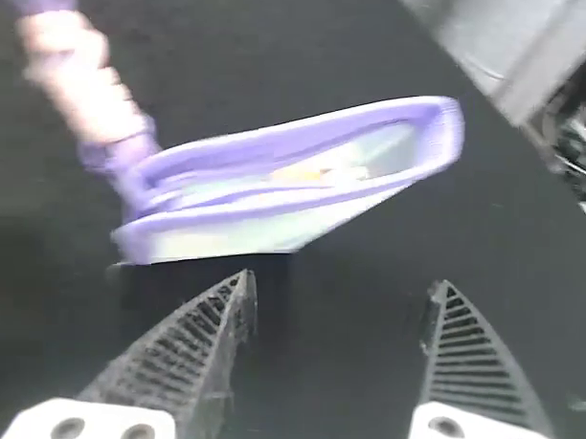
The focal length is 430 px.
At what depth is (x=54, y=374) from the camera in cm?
28.9

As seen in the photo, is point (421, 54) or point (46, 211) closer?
point (46, 211)

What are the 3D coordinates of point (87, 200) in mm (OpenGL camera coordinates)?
(-161, 15, -335)

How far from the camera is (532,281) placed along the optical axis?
0.427 meters

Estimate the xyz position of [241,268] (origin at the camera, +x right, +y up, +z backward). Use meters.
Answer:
(-0.042, -0.040, -0.349)

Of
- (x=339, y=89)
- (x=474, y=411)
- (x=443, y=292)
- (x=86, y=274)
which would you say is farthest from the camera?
(x=339, y=89)

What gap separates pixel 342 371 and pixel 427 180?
207mm

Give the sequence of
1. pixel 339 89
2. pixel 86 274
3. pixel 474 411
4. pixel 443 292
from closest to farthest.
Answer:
pixel 474 411 < pixel 443 292 < pixel 86 274 < pixel 339 89

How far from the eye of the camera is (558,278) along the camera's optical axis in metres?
0.436

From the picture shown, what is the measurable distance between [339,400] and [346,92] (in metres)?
0.292

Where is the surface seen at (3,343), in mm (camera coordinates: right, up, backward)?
(-195, -84, -287)

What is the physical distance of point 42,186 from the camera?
0.329m

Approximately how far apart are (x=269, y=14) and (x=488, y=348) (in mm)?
431

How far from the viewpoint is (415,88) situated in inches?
18.58

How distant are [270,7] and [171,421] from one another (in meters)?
0.457

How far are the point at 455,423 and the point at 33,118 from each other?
378 millimetres

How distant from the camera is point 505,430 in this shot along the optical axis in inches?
2.97

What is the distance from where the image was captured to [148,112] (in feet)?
1.226

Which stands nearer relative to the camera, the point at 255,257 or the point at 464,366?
the point at 464,366

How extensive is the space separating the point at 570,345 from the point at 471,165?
19.5 centimetres

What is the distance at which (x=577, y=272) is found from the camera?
0.446 m

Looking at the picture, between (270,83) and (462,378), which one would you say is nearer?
(462,378)

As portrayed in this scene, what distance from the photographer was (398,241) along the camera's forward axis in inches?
15.80
